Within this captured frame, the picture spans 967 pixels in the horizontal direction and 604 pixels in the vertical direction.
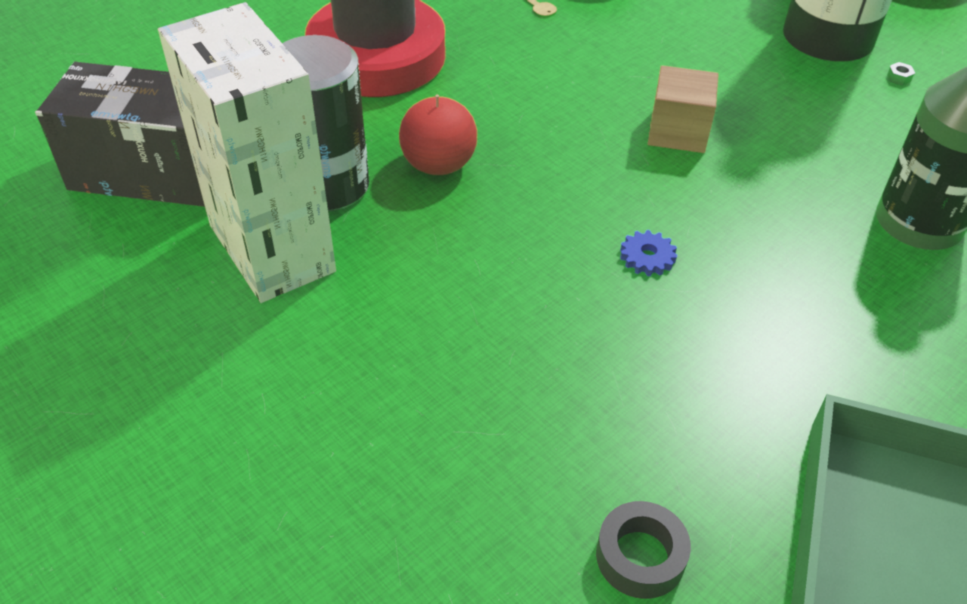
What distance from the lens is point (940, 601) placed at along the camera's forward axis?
21.55 inches

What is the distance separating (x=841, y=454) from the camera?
61.3cm

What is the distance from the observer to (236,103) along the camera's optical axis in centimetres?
57.3

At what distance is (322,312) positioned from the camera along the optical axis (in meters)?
0.69

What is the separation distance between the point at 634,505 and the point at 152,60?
0.62 meters

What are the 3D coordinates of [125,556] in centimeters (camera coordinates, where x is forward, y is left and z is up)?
(56.1, 20.8, -14.8)

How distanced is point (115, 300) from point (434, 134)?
0.875ft

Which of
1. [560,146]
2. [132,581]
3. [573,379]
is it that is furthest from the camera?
[560,146]

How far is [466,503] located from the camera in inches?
23.16

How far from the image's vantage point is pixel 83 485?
593mm

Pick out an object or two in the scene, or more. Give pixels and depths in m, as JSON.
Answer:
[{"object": "box", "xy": [252, 146], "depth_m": 0.600}, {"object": "gear", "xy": [646, 261], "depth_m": 0.719}]

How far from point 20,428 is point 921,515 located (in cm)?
56.6

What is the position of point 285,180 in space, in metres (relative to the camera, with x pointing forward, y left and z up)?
(0.632, 0.130, 0.080)

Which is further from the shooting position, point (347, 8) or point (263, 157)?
point (347, 8)

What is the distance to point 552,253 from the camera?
73.4 centimetres

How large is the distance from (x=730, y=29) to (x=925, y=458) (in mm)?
498

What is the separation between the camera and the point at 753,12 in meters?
0.97

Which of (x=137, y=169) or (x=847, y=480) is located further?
(x=137, y=169)
